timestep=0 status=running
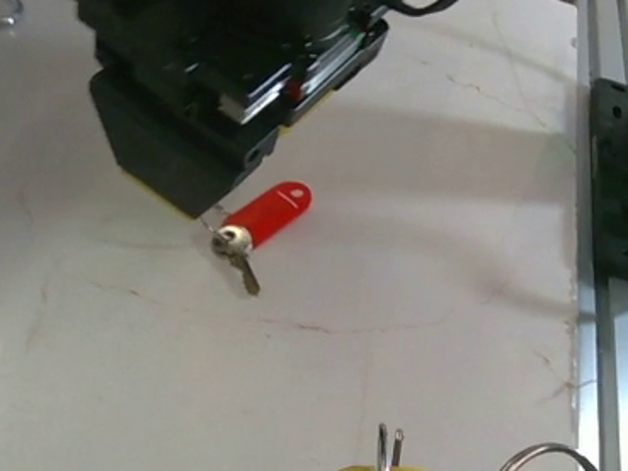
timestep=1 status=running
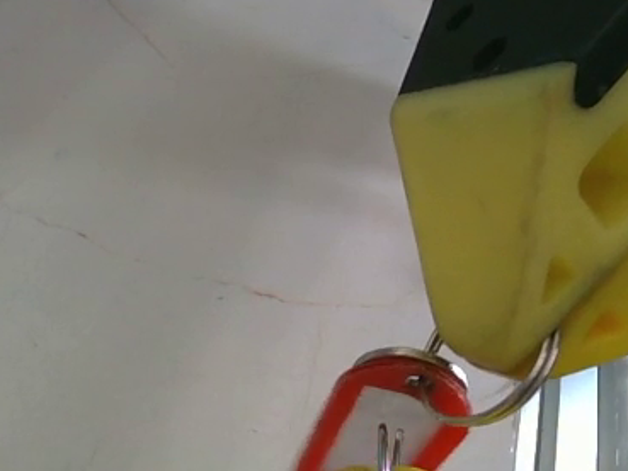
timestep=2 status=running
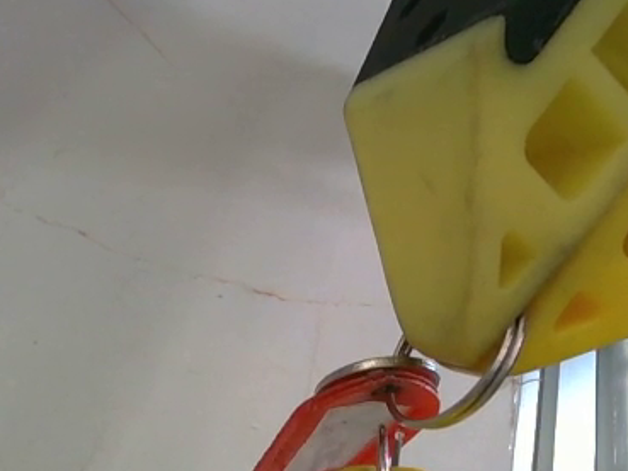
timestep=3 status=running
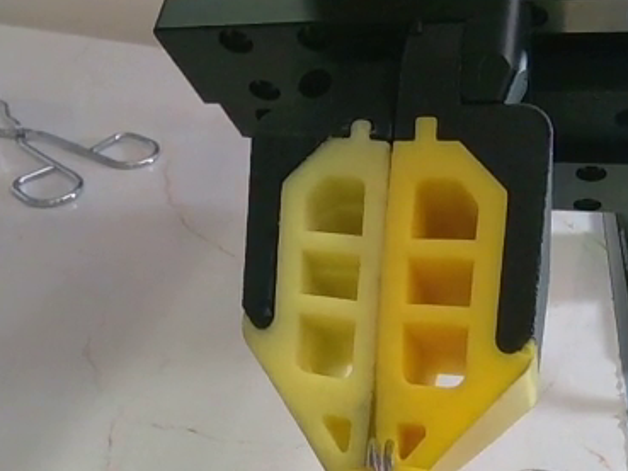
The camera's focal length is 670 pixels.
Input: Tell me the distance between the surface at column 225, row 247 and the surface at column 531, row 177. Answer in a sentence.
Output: The estimated distance from the surface at column 531, row 177 to the surface at column 225, row 247 is 12.7 in.
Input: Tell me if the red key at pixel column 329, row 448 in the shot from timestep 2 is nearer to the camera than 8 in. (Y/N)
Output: Y.
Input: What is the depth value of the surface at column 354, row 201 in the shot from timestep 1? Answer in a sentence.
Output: The camera is separated from the surface at column 354, row 201 in the shot from timestep 1 by 13.0 in.
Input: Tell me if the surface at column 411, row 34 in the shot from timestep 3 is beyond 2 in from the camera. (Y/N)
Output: Y.
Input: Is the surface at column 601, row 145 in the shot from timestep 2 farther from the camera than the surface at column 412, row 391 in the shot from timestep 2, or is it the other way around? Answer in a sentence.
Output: Of the surface at column 601, row 145 in the shot from timestep 2 and the surface at column 412, row 391 in the shot from timestep 2, the more remote from the camera is the surface at column 412, row 391 in the shot from timestep 2.
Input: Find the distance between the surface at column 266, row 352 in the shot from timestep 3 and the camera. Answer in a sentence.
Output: The surface at column 266, row 352 in the shot from timestep 3 has a depth from the camera of 4.5 in.
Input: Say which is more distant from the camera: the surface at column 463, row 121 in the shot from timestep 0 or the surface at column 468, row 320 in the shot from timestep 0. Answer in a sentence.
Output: Seen from the camera, of the surface at column 463, row 121 in the shot from timestep 0 and the surface at column 468, row 320 in the shot from timestep 0 the further one is the surface at column 463, row 121 in the shot from timestep 0.
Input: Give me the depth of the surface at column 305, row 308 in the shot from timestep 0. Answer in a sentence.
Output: In camera coordinates, the surface at column 305, row 308 in the shot from timestep 0 has a depth of 11.5 in.
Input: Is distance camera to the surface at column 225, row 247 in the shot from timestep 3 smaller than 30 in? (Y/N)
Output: Y.
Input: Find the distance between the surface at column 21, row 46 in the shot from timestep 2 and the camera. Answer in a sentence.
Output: The z-distance from the camera to the surface at column 21, row 46 in the shot from timestep 2 is 12.9 in.
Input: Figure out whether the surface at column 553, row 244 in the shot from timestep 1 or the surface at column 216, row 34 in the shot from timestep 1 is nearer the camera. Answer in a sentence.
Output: Of the surface at column 216, row 34 in the shot from timestep 1 and the surface at column 553, row 244 in the shot from timestep 1, the camera is closer to the surface at column 553, row 244 in the shot from timestep 1.
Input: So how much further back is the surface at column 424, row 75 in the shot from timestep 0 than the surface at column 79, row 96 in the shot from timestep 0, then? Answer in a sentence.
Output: From the viewpoint, the surface at column 424, row 75 in the shot from timestep 0 is farther than the surface at column 79, row 96 in the shot from timestep 0 by approximately 2.9 in.
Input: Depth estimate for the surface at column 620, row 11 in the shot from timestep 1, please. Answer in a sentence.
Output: Measured from the camera, the surface at column 620, row 11 in the shot from timestep 1 is 2.7 in away.
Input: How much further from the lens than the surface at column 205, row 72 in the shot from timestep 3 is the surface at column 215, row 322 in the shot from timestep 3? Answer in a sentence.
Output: Relative to the surface at column 205, row 72 in the shot from timestep 3, the surface at column 215, row 322 in the shot from timestep 3 is further back by 8.6 in.
